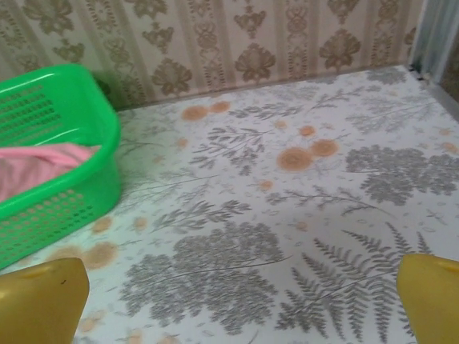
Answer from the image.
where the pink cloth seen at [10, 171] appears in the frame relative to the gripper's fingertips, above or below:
above
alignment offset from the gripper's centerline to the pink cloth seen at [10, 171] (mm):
left 266, then down 103
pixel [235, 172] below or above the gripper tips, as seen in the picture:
above
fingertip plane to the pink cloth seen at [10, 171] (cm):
25.1
